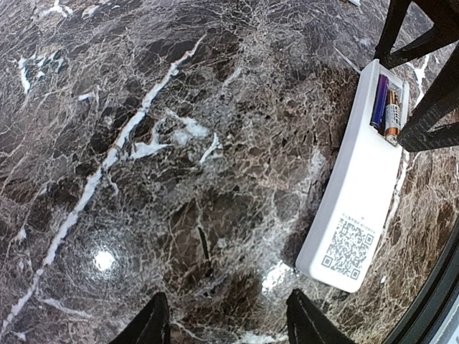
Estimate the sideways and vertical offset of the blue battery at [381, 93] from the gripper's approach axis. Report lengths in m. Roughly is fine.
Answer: right: 0.10m, up: 0.08m
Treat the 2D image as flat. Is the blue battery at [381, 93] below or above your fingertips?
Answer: above
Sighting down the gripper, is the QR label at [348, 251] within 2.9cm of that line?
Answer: no
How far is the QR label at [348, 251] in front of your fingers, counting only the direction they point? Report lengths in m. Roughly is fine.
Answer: approx. 0.02m
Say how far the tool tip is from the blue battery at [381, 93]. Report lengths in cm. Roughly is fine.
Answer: approx. 15cm
